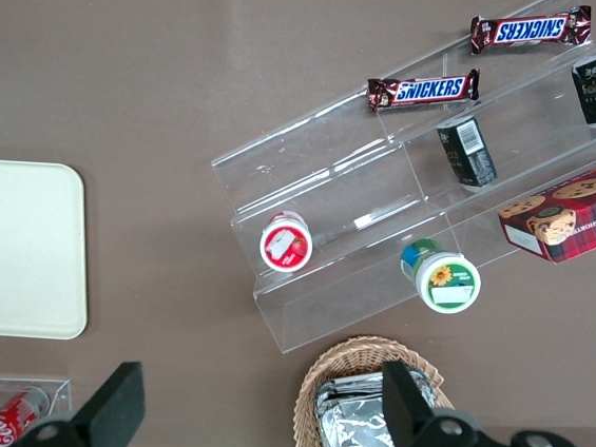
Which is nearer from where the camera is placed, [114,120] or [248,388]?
[114,120]

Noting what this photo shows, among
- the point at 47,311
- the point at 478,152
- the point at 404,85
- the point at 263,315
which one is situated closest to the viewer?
the point at 478,152

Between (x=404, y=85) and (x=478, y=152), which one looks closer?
(x=478, y=152)

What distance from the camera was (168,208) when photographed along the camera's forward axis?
581 millimetres

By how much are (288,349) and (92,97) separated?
416 millimetres

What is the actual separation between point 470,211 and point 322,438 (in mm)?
362

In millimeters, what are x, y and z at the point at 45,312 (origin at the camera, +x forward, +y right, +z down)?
(613, -369, 131)

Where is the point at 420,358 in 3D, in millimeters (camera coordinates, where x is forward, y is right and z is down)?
(597, 173, 192)

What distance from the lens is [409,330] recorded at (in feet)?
2.02

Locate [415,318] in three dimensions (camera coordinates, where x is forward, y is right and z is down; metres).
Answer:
(0.611, 0.170, 0.139)

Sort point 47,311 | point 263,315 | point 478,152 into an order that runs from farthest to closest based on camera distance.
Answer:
point 47,311 → point 263,315 → point 478,152

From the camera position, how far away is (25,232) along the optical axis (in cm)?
59.4

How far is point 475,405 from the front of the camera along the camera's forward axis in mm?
637

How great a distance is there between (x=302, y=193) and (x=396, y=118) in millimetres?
158

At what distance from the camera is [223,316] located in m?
0.61

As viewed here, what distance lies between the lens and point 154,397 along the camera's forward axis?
63.3 centimetres

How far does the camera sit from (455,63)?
0.54 meters

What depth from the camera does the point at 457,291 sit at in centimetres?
35.2

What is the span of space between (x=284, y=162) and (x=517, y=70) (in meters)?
0.32

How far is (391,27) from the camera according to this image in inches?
21.14

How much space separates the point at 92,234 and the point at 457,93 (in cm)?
51.7

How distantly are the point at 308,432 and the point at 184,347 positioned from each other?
22.0 cm

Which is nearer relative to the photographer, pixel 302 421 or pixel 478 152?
pixel 478 152
